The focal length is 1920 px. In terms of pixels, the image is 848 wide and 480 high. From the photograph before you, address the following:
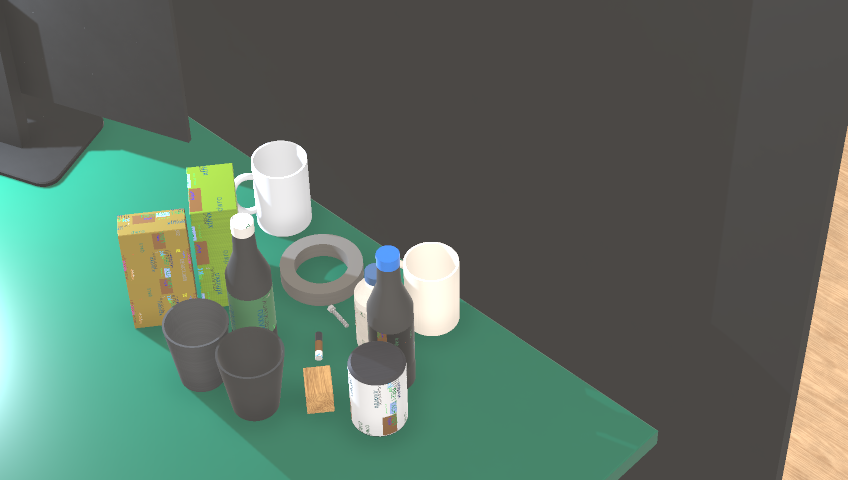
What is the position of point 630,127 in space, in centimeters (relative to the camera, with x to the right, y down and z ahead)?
(29.0, -15.8, 269.8)

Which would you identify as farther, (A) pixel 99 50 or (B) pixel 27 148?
(B) pixel 27 148

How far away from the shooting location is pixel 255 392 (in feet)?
8.02

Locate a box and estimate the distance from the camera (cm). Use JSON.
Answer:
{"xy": [156, 263], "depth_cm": 253.3}

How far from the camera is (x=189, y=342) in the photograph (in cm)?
254.9

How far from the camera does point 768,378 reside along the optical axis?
2.79 metres

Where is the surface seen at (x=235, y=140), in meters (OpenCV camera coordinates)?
(-0.347, -0.183, 3.539)

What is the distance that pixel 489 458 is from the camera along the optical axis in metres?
2.45

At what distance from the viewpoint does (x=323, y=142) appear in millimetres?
3318

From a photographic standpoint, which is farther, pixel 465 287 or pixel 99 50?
pixel 465 287

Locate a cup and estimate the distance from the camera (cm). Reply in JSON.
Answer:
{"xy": [252, 371], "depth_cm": 252.2}

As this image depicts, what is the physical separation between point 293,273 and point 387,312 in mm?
268

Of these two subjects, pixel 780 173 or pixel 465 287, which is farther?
pixel 465 287

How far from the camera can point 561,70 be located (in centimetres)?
273.9

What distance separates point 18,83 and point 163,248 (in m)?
0.45

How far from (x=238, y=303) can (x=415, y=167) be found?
72.1cm

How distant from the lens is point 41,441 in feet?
8.14

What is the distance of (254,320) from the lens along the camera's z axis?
251.8cm

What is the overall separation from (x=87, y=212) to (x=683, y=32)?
89.7cm
